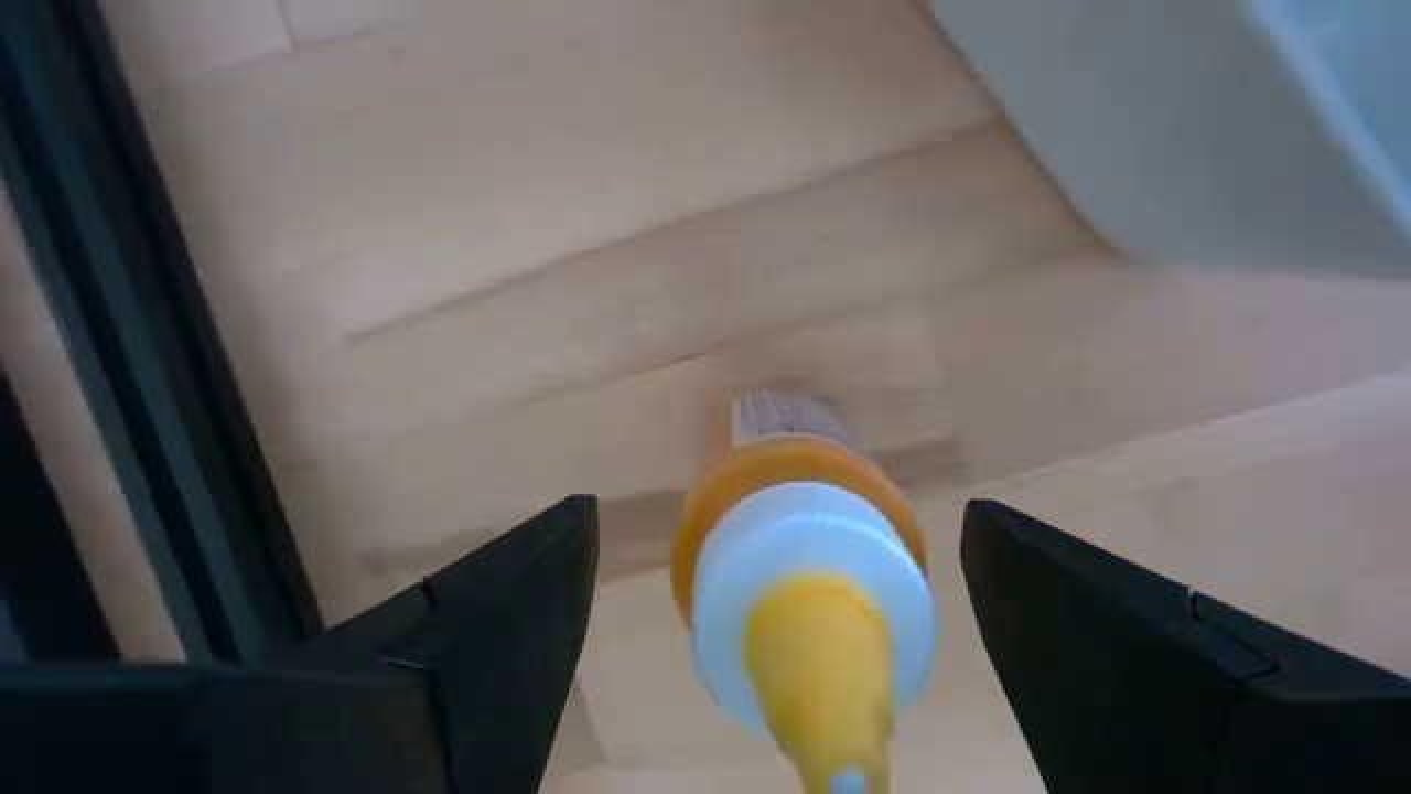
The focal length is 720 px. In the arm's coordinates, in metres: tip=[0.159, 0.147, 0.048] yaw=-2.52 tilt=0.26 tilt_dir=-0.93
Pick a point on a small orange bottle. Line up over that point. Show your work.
Small orange bottle: pixel (801, 592)
Where the gripper would land: (778, 528)
Error right in the image ≈ 0.000 m
Error up in the image ≈ 0.003 m
Image right, in the arm's axes = (cos(yaw), sin(yaw)) = (cos(-2.52), sin(-2.52)) = (-0.813, -0.582)
Image up, in the arm's axes = (-sin(yaw), cos(yaw)) = (0.582, -0.813)
Move = error right × image right + error up × image up = 0.000 × (-0.813, -0.582) + 0.003 × (0.582, -0.813) = (0.002, -0.002) m
New position = tip + move = (0.159, 0.147) + (0.002, -0.002) = (0.161, 0.145) m
Length of the move = √(0.002² + (-0.002)²) = 0.003 m
Lined up before moving (within 0.02 m)? 0.003 < 0.02, so yes
